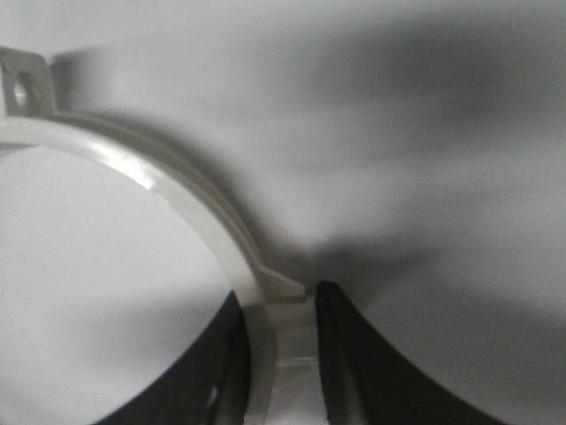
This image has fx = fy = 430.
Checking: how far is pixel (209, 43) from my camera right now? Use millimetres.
116
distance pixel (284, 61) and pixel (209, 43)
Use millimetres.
21
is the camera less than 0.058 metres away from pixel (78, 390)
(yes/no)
no
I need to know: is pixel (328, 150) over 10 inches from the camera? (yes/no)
no
